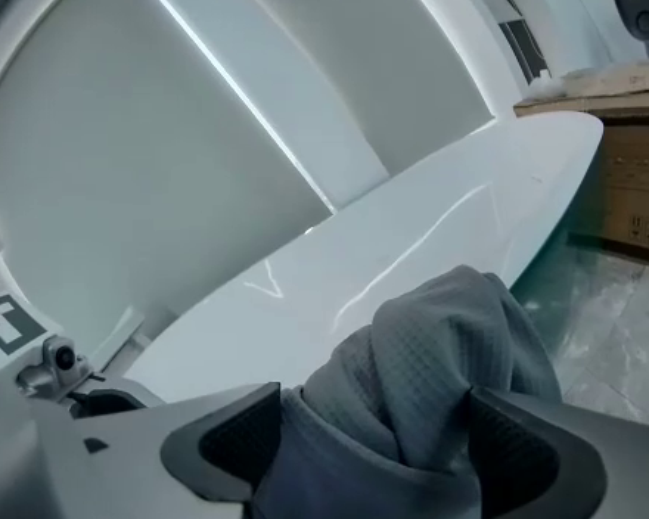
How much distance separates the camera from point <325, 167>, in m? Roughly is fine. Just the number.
0.70
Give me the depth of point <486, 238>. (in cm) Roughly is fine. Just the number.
61
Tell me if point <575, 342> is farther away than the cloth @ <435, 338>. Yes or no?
yes
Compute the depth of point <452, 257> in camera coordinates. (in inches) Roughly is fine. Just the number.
26
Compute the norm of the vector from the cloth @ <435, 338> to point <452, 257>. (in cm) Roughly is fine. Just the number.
69
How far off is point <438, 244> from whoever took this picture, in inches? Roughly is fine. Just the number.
27
